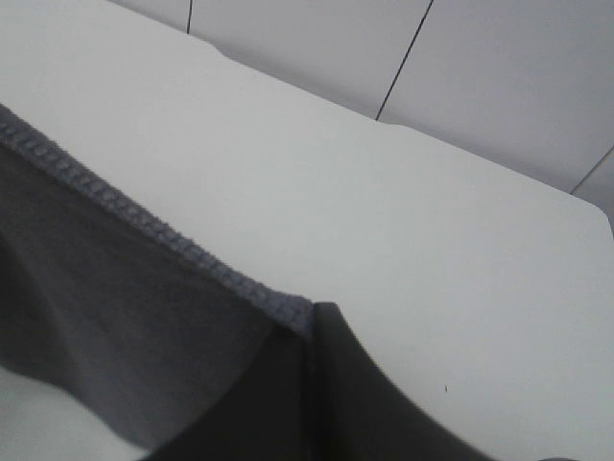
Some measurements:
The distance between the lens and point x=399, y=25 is 0.652 m.
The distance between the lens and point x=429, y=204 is 0.632 m.
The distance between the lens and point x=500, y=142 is 0.705 m.
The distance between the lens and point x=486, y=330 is 0.511 m.
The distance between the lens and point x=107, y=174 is 0.526 m.
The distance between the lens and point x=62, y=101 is 0.585 m.
